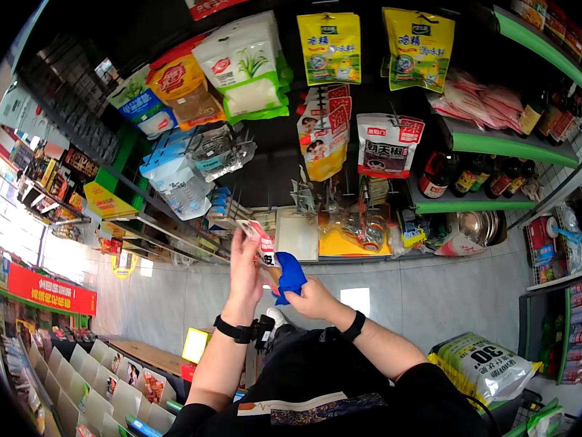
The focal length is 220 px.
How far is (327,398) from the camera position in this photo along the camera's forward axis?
0.218 metres

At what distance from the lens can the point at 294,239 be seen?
1304 millimetres

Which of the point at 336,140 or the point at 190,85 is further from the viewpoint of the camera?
the point at 336,140

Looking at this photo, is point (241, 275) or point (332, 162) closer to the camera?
point (241, 275)

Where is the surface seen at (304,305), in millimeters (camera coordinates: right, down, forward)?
(23, 154, 376)

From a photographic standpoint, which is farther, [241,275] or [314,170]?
[314,170]

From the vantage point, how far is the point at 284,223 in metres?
1.356

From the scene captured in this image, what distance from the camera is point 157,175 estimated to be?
2.031 ft

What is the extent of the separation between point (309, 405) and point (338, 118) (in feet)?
1.955

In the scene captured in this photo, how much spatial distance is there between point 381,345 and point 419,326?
1.052 m

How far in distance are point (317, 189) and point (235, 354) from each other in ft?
2.598

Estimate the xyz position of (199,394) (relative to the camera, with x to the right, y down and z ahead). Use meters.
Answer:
(-0.158, 0.294, 0.265)

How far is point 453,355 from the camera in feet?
2.541

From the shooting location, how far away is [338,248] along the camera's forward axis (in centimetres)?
122.7

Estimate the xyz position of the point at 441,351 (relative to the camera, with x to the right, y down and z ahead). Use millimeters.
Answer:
(840, 756, 881)

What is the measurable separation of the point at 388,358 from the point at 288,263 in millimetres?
260

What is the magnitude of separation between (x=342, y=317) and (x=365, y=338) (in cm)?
6.3

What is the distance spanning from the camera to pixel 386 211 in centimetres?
119.6

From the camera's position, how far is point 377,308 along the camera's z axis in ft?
4.009

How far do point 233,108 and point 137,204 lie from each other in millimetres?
484

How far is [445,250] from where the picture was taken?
982mm
